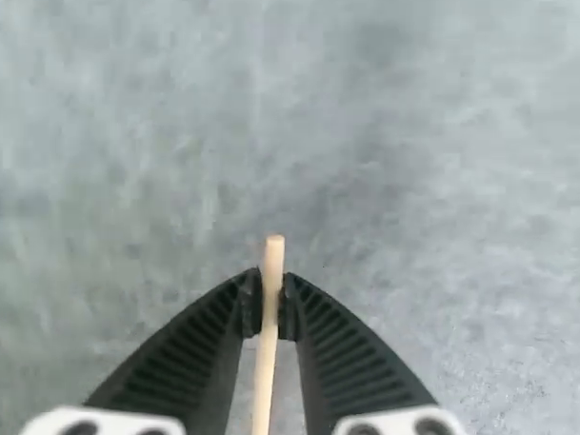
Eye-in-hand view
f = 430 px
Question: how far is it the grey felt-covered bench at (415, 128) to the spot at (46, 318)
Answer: 0.177 m

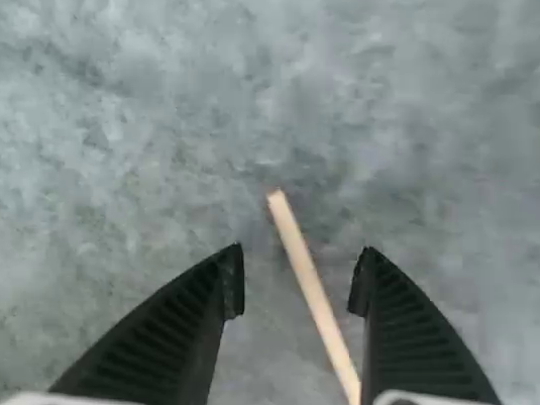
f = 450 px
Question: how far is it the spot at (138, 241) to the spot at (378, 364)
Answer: 0.073 m

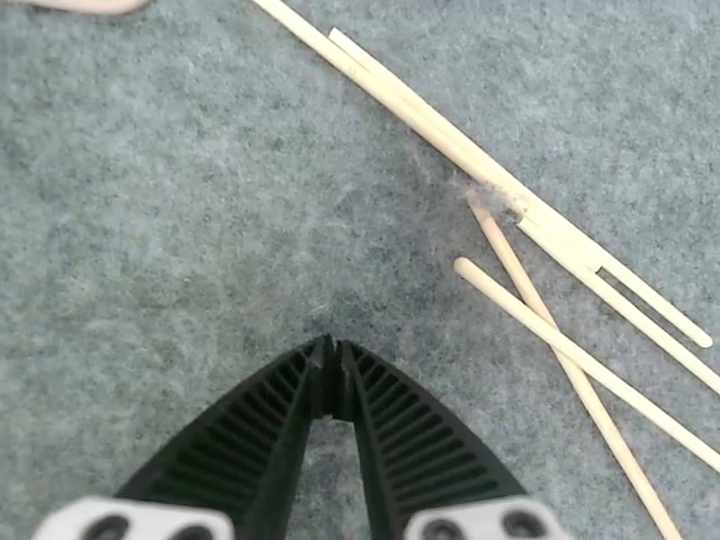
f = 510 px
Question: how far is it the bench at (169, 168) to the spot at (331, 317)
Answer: 0.066 m

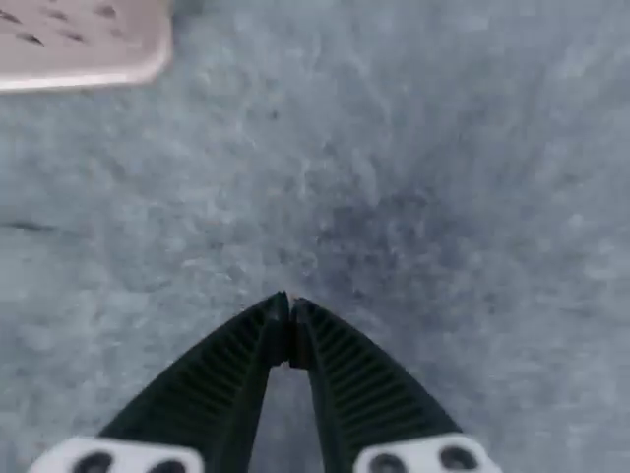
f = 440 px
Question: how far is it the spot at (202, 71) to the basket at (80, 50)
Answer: 0.052 m

